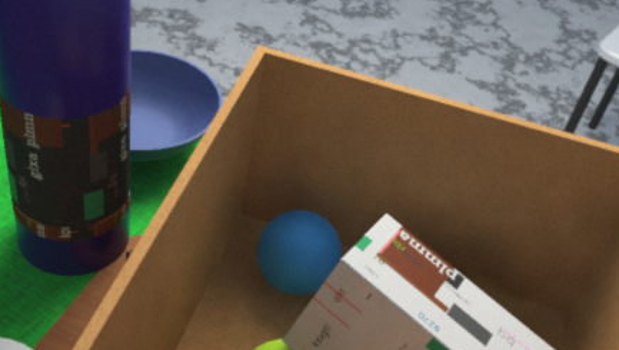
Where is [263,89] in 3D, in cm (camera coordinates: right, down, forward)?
(-3.5, -6.5, 59.3)

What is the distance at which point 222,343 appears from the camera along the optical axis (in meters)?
0.58

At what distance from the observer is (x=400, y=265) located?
0.47 m

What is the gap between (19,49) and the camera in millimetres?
472

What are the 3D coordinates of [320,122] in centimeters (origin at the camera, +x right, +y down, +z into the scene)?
(0.9, -4.0, 59.9)

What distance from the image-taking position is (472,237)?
2.072 ft

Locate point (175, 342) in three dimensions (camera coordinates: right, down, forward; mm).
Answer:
(-96, 119, 555)

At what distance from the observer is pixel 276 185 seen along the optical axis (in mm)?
650

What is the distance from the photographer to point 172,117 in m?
0.76

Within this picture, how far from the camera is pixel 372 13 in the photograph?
9.447 ft

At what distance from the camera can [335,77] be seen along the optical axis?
1.872ft

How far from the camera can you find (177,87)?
77.3 cm
